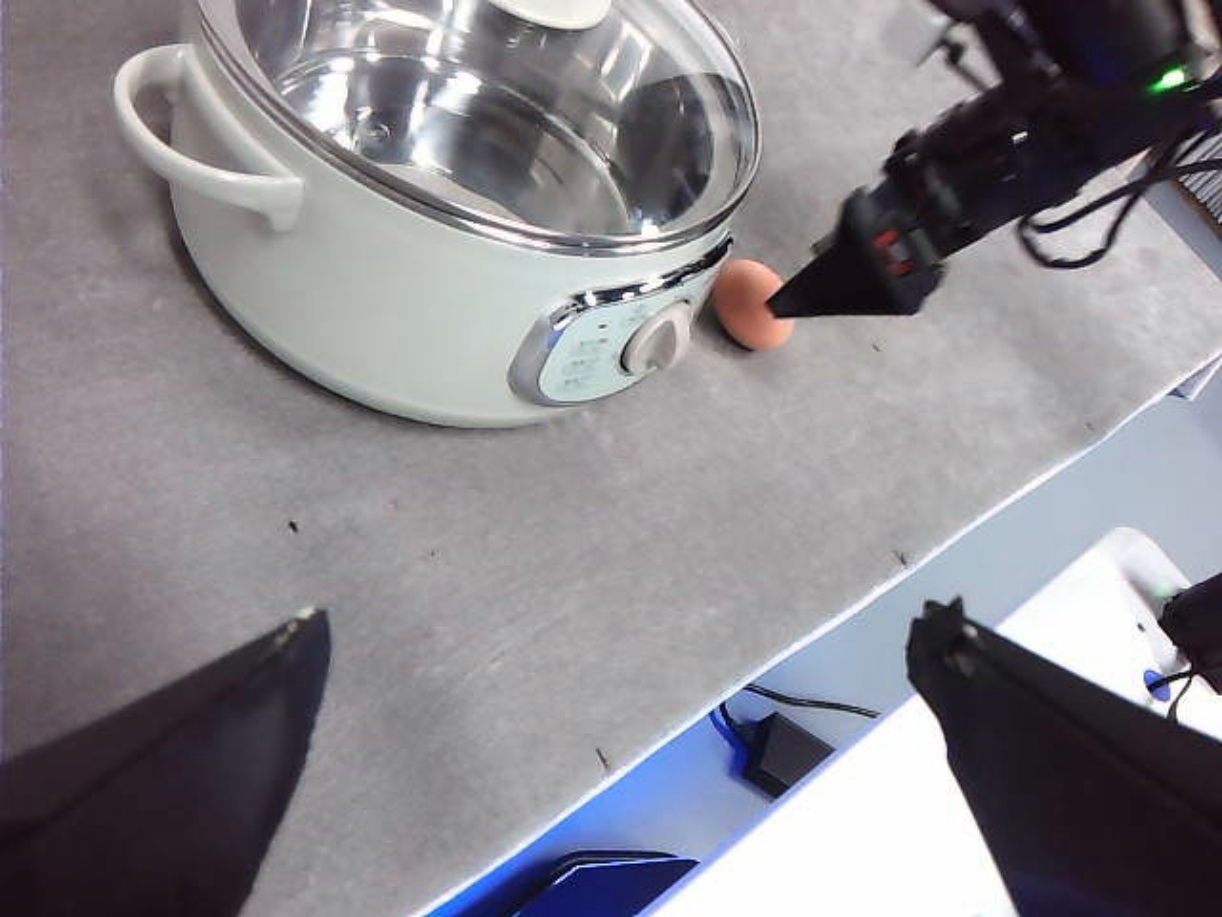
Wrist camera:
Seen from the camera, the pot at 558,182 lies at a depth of 0.45 m.
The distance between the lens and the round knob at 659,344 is 0.37 m.
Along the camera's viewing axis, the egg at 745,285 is 0.50 m out.
